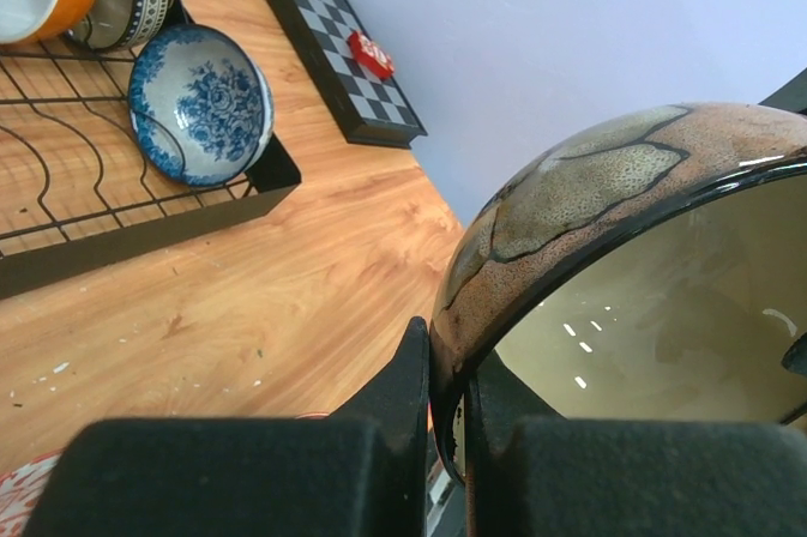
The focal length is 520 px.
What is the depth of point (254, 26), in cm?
64.6
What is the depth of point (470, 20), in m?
0.77
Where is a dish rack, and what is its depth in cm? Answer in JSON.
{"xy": [56, 204], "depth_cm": 33.9}
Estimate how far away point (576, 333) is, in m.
0.16
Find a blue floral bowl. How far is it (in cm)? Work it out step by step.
Location: (198, 91)
Endpoints: (191, 25), (205, 184)
Apparent span = √((205 - 191)² + (184 - 25)²) = 160 px
Actual span ≈ 11.9 cm
Depth = focal length · actual span / apparent span = 520 · 11.9 / 160 = 38.7 cm
